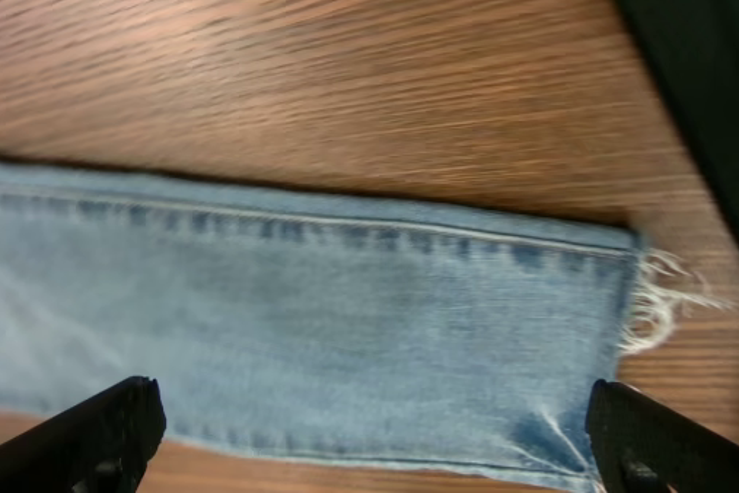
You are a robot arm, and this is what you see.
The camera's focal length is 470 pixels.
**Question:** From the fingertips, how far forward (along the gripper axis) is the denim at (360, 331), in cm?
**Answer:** Close to 8.6cm.

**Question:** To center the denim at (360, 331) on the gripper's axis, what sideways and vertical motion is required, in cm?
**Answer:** Move the gripper 0.6cm to the left and 4.7cm down.

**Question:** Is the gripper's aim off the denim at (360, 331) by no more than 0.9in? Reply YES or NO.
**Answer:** NO.

